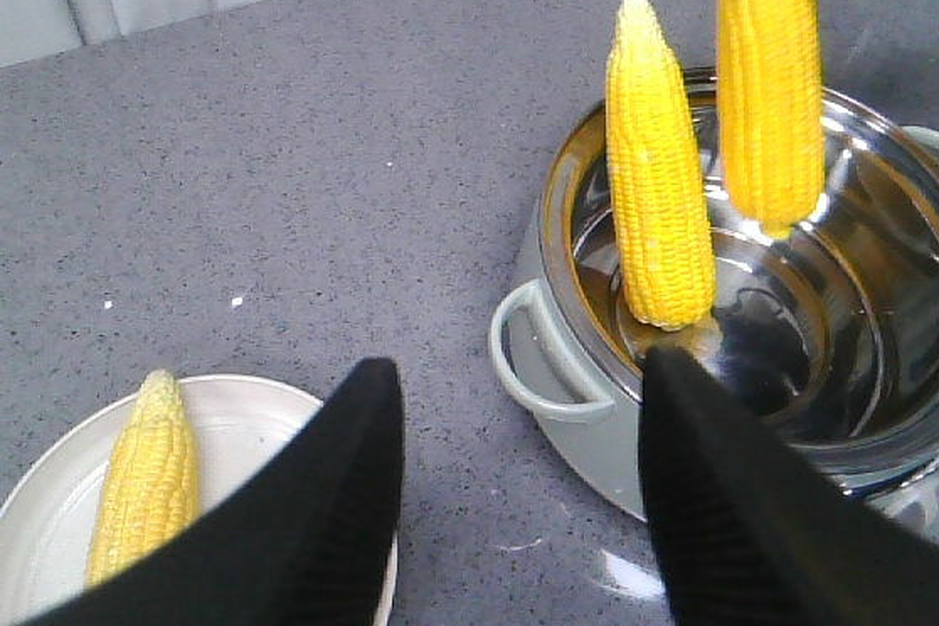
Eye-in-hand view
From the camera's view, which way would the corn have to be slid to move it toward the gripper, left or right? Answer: right
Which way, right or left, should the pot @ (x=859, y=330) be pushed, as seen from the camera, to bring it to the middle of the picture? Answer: left
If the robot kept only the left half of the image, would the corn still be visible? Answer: yes
